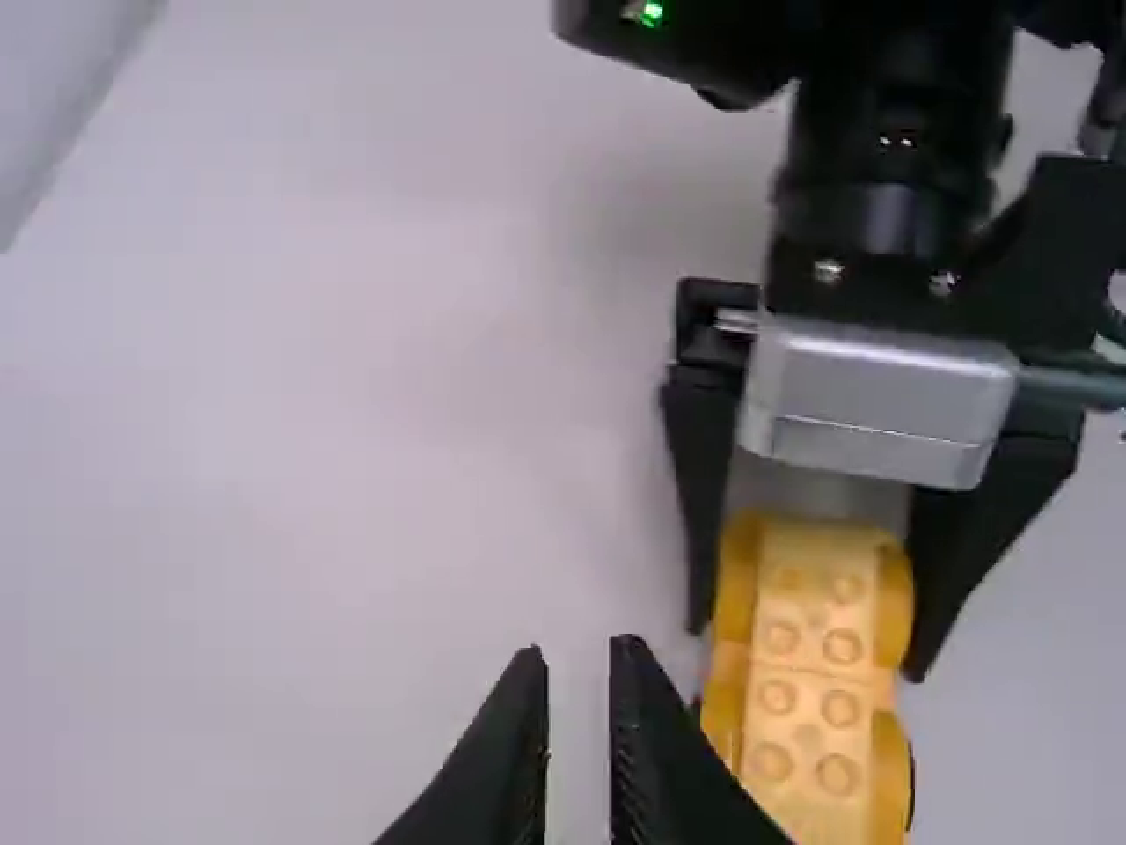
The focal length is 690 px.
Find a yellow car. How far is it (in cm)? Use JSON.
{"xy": [811, 687], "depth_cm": 18.0}
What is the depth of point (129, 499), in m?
0.27
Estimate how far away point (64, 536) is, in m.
0.27
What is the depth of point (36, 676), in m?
0.25
